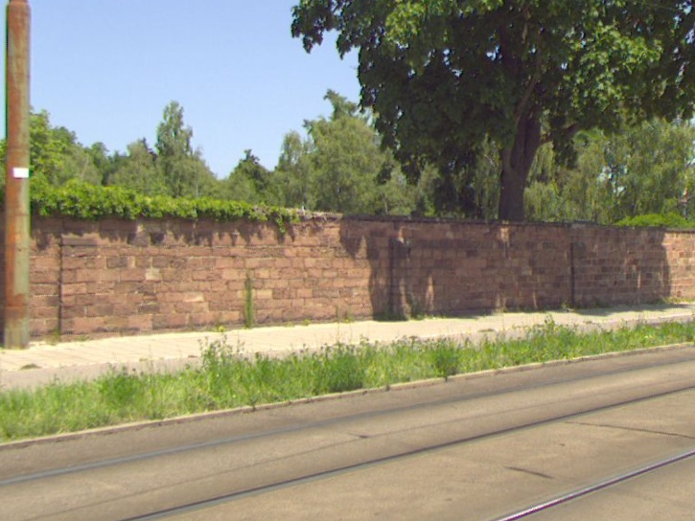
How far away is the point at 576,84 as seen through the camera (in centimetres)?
2009

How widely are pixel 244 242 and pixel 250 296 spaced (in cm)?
91

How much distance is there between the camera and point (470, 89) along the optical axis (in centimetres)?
1936

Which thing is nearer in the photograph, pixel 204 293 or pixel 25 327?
pixel 25 327

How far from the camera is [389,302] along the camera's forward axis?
62.0 feet

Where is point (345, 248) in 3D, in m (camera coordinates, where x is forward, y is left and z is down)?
(18.18, 0.01, -0.22)

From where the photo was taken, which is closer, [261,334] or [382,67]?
[261,334]

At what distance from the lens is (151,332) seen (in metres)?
15.5

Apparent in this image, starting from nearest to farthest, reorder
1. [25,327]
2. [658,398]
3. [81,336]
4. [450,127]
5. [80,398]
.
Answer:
[80,398]
[658,398]
[25,327]
[81,336]
[450,127]

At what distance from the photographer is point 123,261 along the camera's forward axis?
15.1m

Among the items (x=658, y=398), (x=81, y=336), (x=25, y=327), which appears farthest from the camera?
(x=81, y=336)

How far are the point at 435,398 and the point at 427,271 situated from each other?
10.1 metres

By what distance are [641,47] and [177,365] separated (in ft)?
42.4

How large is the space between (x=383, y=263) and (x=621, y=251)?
855cm

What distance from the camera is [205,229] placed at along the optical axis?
52.8ft

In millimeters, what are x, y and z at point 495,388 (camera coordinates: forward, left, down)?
(10443, -1644, 1361)

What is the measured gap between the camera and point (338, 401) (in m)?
9.42

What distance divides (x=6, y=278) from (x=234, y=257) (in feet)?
13.7

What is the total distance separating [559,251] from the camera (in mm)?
22562

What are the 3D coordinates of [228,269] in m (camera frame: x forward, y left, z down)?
(16.44, 2.01, 0.15)

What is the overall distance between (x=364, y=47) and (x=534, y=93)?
4060 mm

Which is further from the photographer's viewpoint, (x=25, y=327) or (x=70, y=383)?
(x=25, y=327)

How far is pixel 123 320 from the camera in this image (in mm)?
15099
